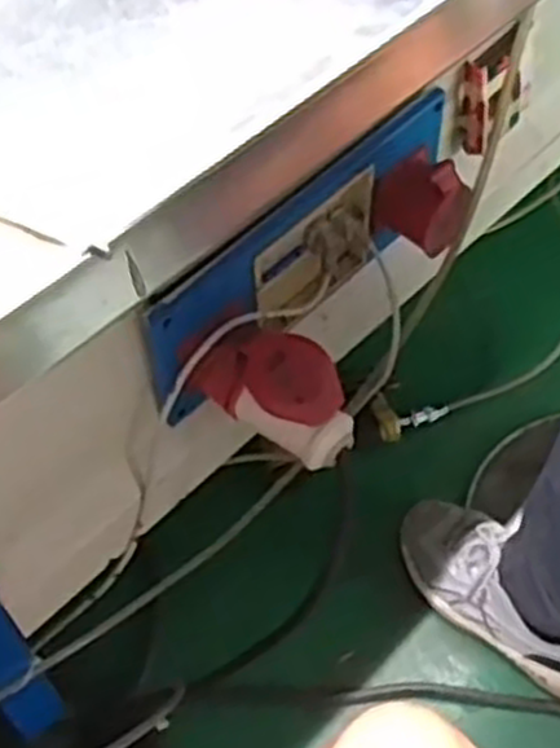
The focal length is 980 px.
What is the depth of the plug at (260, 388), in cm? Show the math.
Edges: (210, 347), (351, 443)
Actual size: about 13.5 cm
Apparent size = sqrt((351 - 210)^2 + (443 - 347)^2) = 171 px
Depth = focal length * actual size / apparent size = 980 * 13.5 / 171 = 77.4 cm
